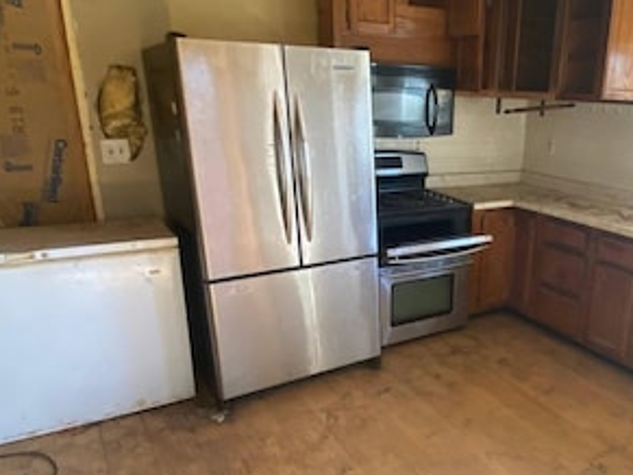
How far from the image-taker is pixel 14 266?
9.50ft

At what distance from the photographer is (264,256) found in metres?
3.11

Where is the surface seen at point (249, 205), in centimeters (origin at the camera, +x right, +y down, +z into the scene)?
(-27, -13, 303)

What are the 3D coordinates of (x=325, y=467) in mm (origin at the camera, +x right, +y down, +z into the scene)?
(51, 967, 2665)

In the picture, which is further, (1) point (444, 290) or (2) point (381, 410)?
(1) point (444, 290)

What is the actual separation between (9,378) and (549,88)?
3.09 meters

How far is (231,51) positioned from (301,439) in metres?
1.71

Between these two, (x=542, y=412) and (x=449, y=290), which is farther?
(x=449, y=290)

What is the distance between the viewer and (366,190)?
326cm

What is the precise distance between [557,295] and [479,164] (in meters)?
1.22

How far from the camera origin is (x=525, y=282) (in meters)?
3.83

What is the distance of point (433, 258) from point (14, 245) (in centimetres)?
196

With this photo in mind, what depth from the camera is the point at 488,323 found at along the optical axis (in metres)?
3.96

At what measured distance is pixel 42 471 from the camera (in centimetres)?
284

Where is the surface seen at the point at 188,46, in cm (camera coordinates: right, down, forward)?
(-48, -76, 282)

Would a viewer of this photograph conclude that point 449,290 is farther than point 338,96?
Yes

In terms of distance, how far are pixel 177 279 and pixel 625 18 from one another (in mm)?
2603

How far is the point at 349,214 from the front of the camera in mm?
3244

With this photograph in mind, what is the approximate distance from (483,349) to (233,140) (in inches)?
71.7

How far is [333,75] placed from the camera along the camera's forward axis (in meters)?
3.08

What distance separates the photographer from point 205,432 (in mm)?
3017
